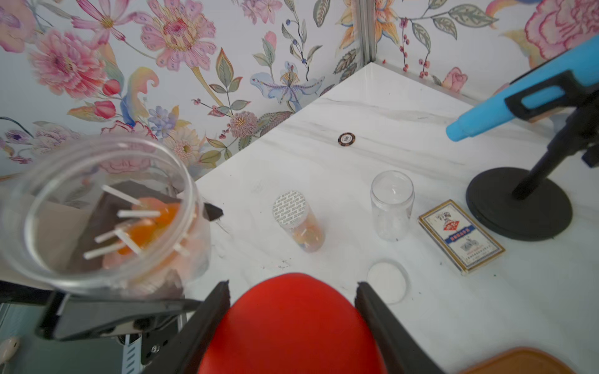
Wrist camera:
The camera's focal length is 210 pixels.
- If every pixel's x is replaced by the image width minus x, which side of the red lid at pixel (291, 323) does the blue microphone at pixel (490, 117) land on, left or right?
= left
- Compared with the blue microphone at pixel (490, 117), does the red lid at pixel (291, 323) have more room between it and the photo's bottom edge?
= no
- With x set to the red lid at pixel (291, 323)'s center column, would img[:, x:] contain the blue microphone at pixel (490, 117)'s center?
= yes
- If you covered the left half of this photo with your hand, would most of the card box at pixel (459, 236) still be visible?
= yes
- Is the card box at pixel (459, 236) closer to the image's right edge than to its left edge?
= yes
